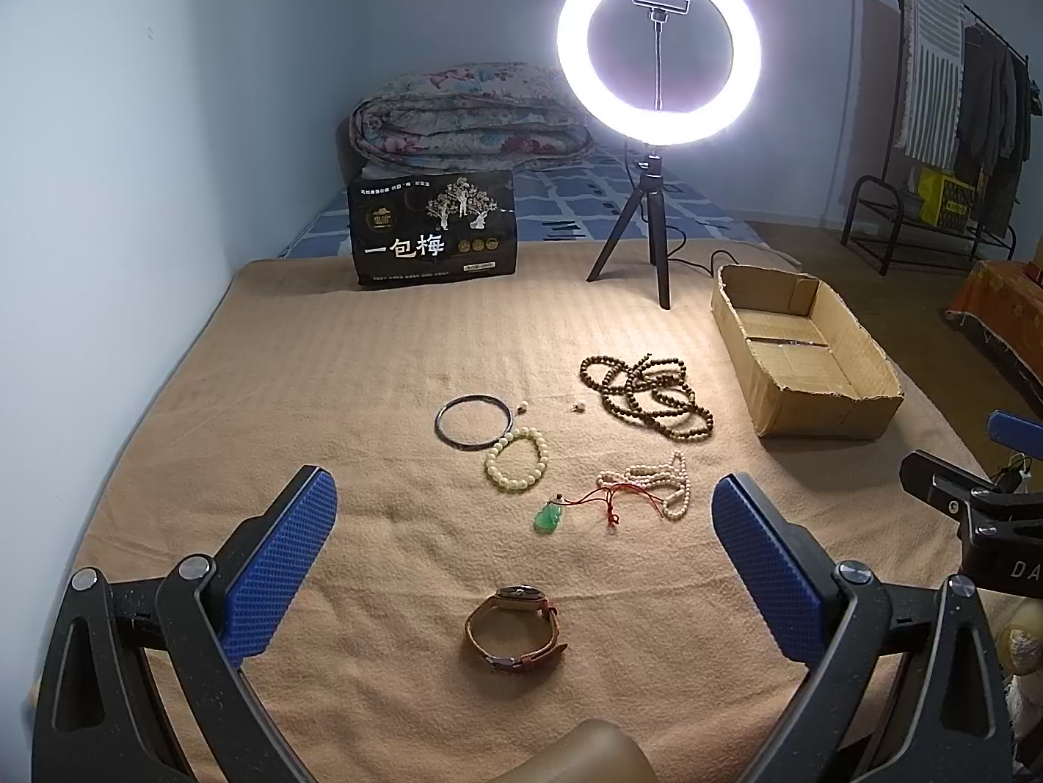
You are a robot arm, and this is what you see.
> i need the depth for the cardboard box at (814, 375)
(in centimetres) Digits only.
44.7
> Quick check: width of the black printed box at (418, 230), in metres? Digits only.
0.152
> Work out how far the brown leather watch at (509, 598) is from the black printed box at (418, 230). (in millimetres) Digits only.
491
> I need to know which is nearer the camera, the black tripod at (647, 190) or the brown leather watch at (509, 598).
brown leather watch
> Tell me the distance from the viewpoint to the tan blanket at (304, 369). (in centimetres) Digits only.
47.2
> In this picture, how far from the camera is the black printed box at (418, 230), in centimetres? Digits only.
60.4
